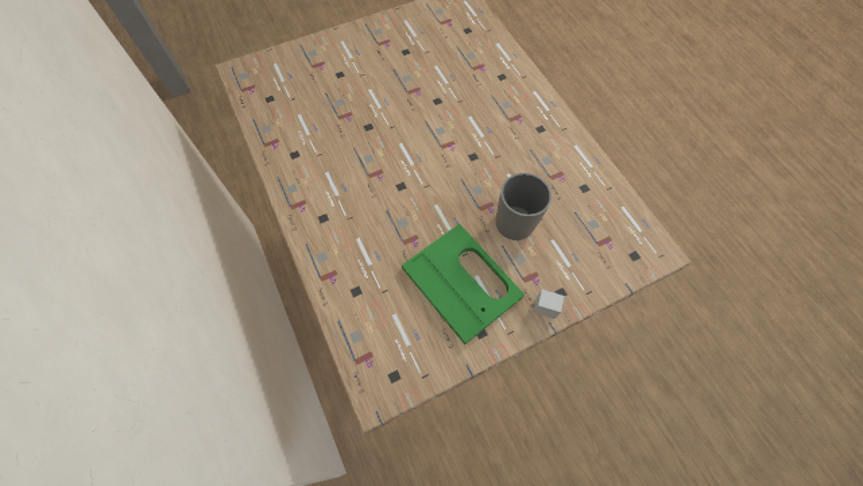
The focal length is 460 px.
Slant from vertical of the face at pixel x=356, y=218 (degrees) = 90
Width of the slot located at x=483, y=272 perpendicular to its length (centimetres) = 4
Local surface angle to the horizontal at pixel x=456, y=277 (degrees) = 1
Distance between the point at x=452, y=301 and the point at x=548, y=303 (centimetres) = 15
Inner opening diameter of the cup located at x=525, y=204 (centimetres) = 7
